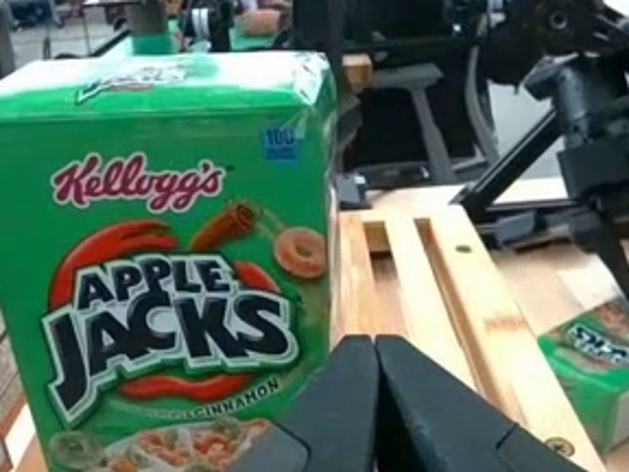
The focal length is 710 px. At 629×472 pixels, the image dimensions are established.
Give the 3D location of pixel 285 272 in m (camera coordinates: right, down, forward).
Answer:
(-0.006, 0.008, 0.148)

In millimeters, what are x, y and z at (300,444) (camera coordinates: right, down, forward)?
(-1, 20, 69)

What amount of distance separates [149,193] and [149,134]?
0.01 meters

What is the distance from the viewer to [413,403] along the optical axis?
0.08 meters

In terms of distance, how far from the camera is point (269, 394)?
0.16 metres

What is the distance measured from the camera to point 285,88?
13.7cm

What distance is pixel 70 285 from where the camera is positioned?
0.15 meters

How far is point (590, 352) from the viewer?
0.48 metres

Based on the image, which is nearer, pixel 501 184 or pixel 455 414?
pixel 455 414

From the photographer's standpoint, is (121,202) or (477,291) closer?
(121,202)

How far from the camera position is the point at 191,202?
0.14 metres

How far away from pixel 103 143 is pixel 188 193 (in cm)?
1.9

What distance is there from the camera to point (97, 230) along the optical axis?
0.15m

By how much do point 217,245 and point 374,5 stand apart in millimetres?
1760

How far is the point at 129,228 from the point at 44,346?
37 millimetres

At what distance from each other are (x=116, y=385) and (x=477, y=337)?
15.4 cm

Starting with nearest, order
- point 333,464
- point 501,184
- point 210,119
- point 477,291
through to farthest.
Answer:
1. point 333,464
2. point 210,119
3. point 477,291
4. point 501,184

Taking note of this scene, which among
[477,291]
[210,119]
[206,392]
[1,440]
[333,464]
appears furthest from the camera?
[477,291]

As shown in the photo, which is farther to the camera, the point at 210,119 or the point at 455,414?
the point at 210,119

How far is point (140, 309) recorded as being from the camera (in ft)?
0.50

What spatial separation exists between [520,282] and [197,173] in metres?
0.55

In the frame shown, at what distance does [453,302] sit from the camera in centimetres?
30.6

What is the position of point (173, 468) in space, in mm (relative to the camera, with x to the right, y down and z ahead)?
(-34, 57, 171)
